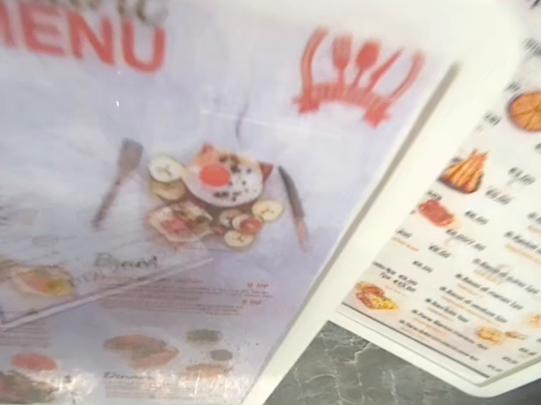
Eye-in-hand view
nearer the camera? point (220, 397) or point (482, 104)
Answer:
Point (482, 104).
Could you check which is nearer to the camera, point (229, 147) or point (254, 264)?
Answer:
Point (229, 147).
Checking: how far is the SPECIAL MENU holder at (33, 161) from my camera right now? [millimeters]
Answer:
93 millimeters.
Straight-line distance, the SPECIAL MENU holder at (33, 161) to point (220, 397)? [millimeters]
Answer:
144 millimeters.
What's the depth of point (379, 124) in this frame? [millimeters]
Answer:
92 millimeters.
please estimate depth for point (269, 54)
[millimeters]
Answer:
80 millimeters.
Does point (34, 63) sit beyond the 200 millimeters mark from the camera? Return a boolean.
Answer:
False
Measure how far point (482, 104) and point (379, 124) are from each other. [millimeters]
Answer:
19 millimeters.
